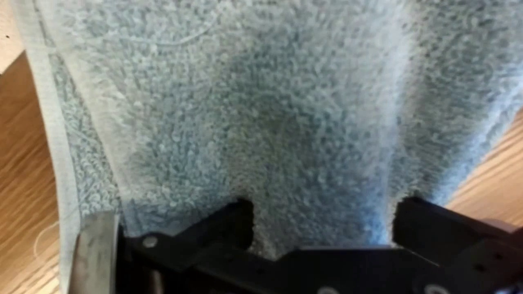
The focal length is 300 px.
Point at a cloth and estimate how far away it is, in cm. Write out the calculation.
Location: (313, 106)
Opposite edges: (49, 144), (492, 144)
Size in the image = 492 - 49 = 443 px
Physical size ~ 18.1 cm
Distance = focal length * physical size / size in the image = 300 * 18.1 / 443 = 12.3 cm
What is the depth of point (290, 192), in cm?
13.4
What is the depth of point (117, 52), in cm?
10.7
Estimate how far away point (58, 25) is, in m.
0.105
